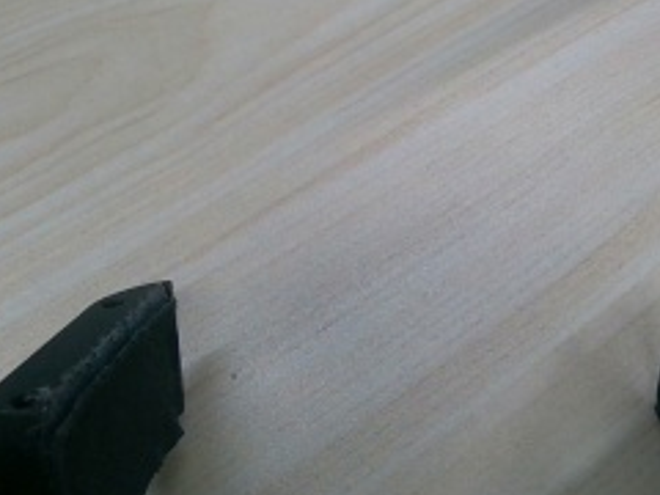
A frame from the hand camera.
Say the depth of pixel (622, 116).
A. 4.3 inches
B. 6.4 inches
B
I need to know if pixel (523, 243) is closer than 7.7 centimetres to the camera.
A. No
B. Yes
A
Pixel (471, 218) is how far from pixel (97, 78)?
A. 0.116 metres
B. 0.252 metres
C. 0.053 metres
A
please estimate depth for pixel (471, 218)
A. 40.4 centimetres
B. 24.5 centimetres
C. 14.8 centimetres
C
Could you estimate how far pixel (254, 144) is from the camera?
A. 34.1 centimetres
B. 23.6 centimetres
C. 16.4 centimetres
C
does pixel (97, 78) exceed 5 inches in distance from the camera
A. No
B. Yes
B
